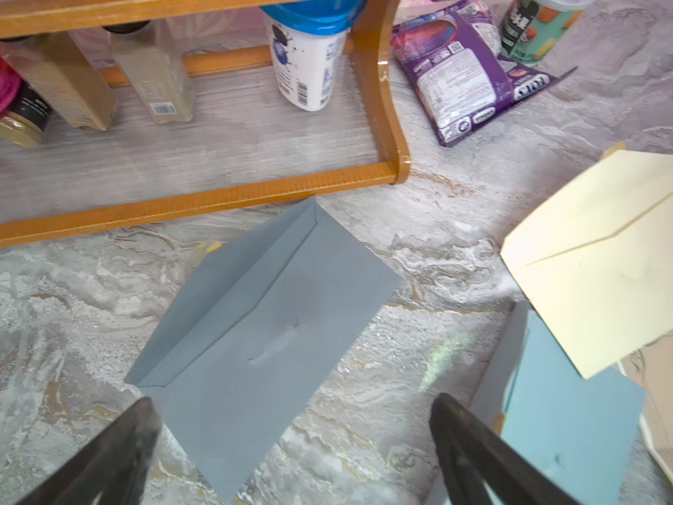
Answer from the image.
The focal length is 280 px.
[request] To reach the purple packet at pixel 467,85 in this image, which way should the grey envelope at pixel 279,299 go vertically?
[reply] up
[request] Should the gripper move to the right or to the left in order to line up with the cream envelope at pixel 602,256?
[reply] right
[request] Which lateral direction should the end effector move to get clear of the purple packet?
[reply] left
